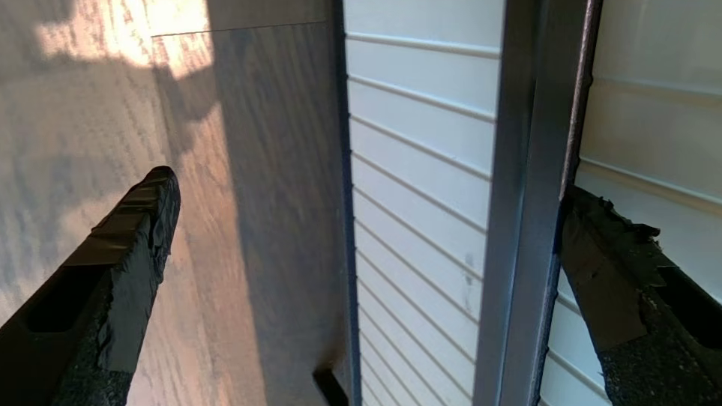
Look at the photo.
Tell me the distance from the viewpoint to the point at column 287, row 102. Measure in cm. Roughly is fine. 36 centimeters.
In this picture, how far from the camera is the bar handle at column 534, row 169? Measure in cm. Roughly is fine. 14 centimeters.
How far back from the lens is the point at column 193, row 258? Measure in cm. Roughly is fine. 37 centimeters.
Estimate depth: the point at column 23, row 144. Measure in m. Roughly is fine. 0.30 meters.
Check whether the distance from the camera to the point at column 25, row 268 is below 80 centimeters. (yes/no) Yes.
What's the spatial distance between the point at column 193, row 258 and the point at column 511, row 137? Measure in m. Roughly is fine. 0.29 meters.
